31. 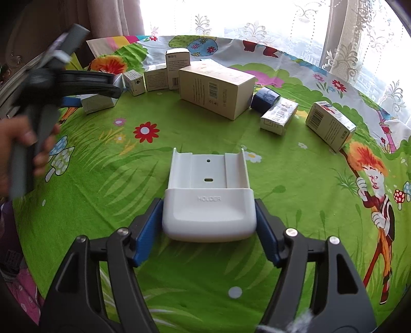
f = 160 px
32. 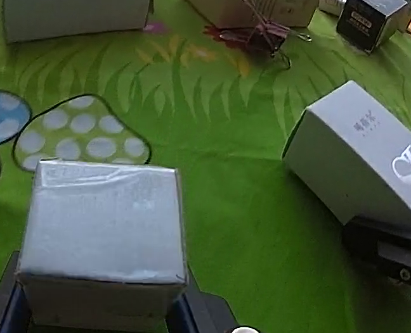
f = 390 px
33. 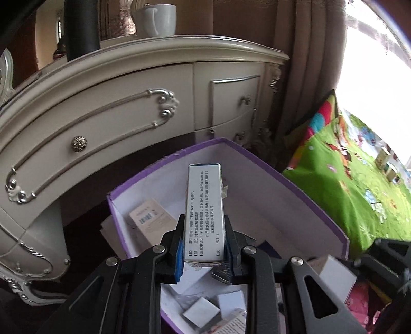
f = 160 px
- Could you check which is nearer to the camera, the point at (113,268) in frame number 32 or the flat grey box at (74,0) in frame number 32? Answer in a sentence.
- Of the point at (113,268) in frame number 32 and the flat grey box at (74,0) in frame number 32, the lower depth value goes to the point at (113,268) in frame number 32.
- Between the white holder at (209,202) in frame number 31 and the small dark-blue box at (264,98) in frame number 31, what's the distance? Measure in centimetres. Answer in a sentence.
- The small dark-blue box at (264,98) in frame number 31 lies at a distance from the white holder at (209,202) in frame number 31 of about 16.7 cm.
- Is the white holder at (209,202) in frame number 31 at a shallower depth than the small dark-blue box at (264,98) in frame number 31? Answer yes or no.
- yes
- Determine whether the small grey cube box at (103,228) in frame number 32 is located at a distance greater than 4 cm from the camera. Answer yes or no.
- yes
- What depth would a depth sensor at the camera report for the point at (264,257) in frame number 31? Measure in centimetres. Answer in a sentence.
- The distance from the camera to the point at (264,257) in frame number 31 comes out to 9.6 cm.
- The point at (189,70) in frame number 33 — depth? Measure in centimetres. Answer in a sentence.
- The point at (189,70) in frame number 33 has a depth from the camera of 23.2 cm.
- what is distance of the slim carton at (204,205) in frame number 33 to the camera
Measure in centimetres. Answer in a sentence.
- The depth of the slim carton at (204,205) in frame number 33 is 10.3 cm.
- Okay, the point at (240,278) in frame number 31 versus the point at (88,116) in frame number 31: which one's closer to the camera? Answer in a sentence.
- Between the point at (240,278) in frame number 31 and the point at (88,116) in frame number 31, the one closer to the camera is the point at (240,278) in frame number 31.
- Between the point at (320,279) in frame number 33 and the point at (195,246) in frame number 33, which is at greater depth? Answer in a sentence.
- When the point at (320,279) in frame number 33 and the point at (195,246) in frame number 33 are compared by camera distance, the farther is the point at (195,246) in frame number 33.
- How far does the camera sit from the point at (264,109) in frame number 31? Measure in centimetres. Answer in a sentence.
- In camera coordinates, the point at (264,109) in frame number 31 has a depth of 20.4 cm.
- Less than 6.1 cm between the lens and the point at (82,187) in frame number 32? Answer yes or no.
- no
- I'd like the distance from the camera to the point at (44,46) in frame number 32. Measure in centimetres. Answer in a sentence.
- The estimated depth of the point at (44,46) in frame number 32 from the camera is 20.0 cm.
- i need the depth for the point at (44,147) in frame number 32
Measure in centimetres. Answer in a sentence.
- The point at (44,147) in frame number 32 is at a depth of 15.6 cm.
